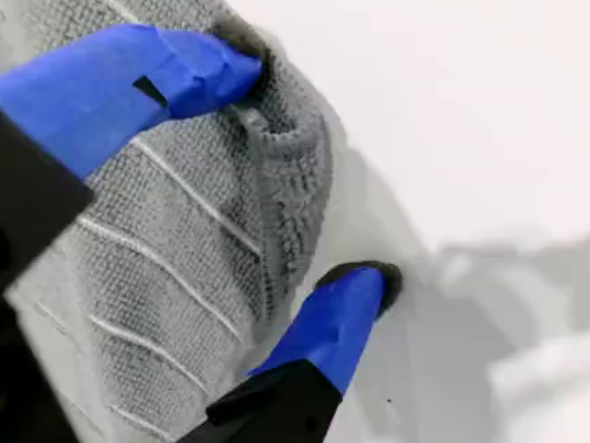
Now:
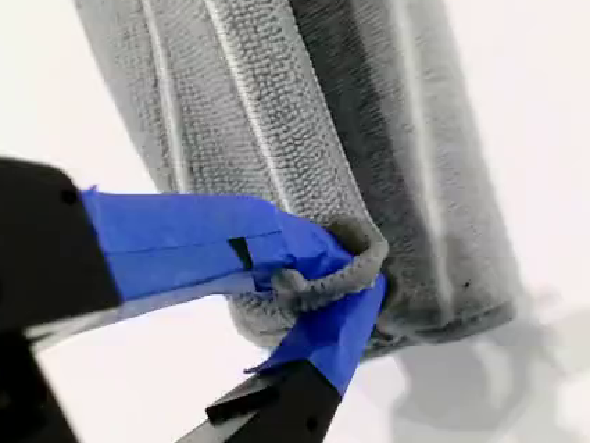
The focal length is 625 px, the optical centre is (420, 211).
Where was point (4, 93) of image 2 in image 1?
out of view
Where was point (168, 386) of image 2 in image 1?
out of view
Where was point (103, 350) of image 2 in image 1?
out of view
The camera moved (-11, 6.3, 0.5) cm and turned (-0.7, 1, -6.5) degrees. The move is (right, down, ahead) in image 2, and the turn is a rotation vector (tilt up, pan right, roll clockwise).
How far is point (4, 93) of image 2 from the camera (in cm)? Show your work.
Same point in image 1: out of view, so can't triangulate
Estimated depth ≈ 26.9 cm
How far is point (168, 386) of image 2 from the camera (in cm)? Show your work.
Same point in image 1: out of view, so can't triangulate
Estimated depth ≈ 28.4 cm
